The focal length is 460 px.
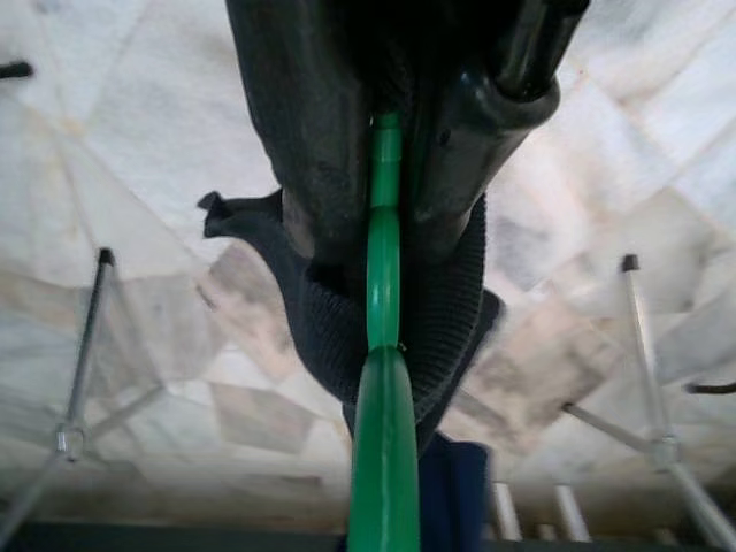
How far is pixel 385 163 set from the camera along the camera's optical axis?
69mm

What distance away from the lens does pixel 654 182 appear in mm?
813

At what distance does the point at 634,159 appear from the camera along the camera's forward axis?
789mm

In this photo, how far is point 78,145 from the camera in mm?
812

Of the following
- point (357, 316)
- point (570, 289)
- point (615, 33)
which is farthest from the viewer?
point (570, 289)

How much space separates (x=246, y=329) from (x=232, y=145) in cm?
42.0

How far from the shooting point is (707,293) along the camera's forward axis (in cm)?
95.0

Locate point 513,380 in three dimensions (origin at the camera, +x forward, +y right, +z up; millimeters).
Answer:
(1102, 357, -232)

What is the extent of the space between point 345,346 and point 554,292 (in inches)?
37.54

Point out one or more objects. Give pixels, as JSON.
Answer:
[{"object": "green hanger", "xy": [384, 460]}]

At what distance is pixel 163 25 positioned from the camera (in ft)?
2.28

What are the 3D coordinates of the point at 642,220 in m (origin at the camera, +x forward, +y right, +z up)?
(0.855, 0.523, 0.121)

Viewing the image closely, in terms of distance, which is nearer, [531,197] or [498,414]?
[531,197]

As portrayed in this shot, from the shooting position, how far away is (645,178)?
0.81 metres

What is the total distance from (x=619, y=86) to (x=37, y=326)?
4.143 feet

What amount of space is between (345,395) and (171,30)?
2.612 feet

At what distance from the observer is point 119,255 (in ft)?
3.06

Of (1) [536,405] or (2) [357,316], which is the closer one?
(2) [357,316]
